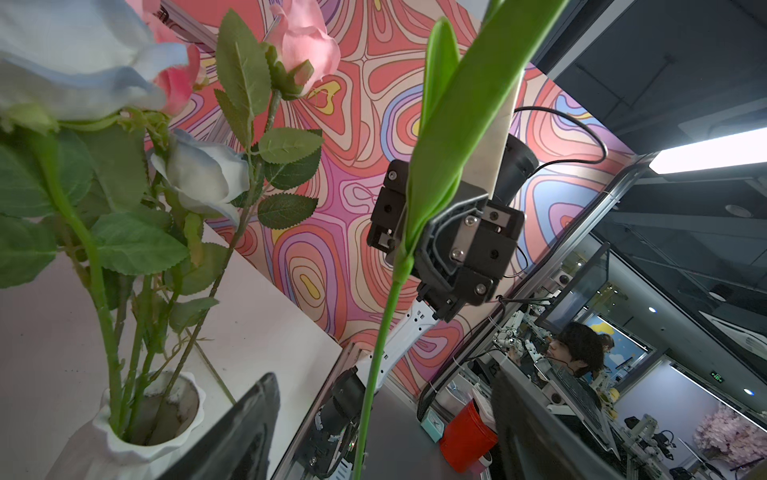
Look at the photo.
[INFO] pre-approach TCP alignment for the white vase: 20.4 centimetres left, then 12.6 centimetres down
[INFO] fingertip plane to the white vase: 4.0 centimetres
